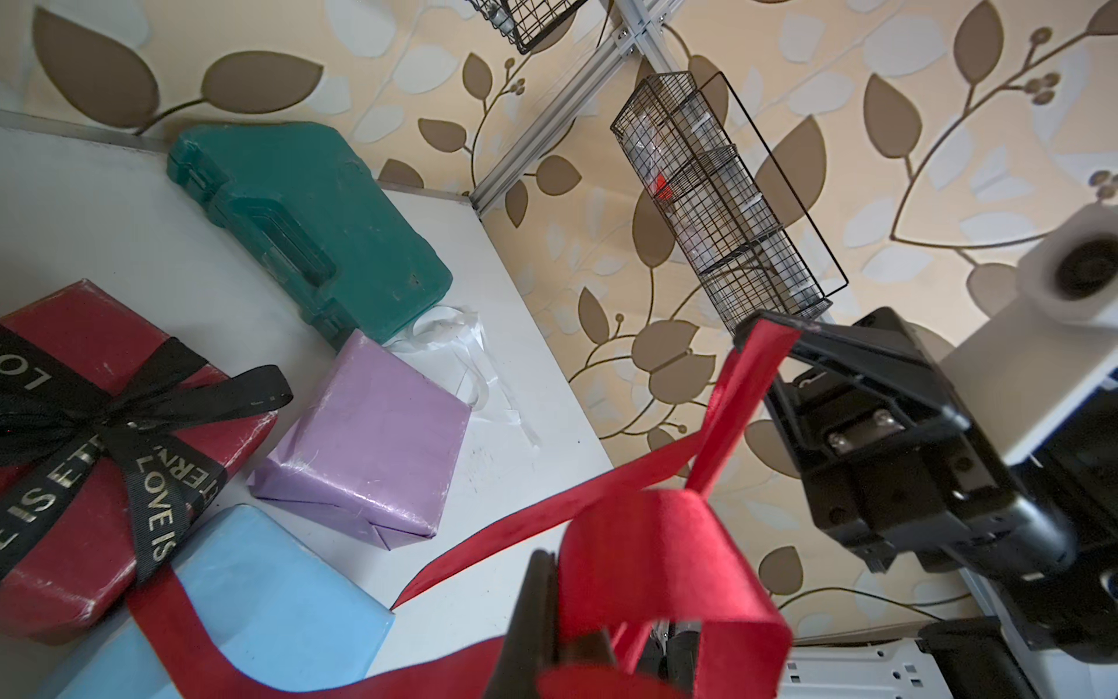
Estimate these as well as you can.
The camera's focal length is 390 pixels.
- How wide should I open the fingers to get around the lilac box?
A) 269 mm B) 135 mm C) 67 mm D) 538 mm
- B)
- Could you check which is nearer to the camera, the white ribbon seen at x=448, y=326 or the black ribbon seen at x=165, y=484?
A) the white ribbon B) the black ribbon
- B)
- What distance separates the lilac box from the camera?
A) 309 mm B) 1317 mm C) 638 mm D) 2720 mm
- A)
